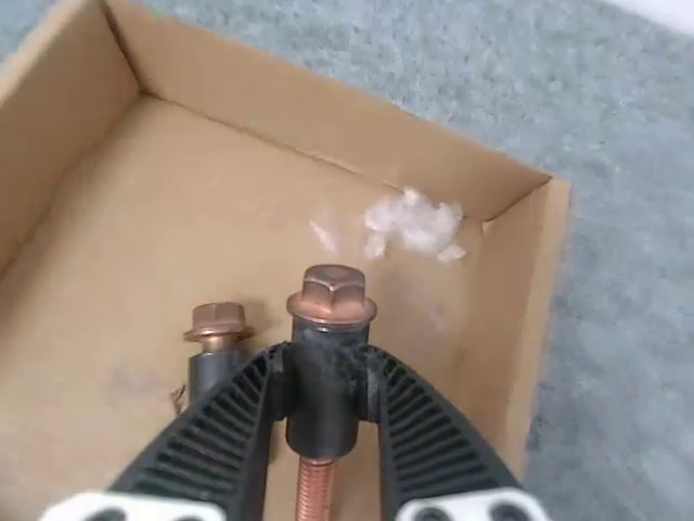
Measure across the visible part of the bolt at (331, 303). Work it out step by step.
Physical size ≈ 1.6 cm
Edge pixels: (331, 265), (331, 328)
Apparent size = 328 - 265 = 63 px
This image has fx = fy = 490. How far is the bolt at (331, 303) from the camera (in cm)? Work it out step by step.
Distance = focal length · physical size / apparent size = 490 · 1.6 / 63 = 12.4 cm
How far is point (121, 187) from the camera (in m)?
0.196
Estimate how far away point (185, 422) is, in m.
0.092
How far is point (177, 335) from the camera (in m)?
0.181
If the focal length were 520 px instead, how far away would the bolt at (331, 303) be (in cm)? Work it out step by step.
Distance = focal length · physical size / apparent size = 520 · 1.6 / 63 = 13.2 cm
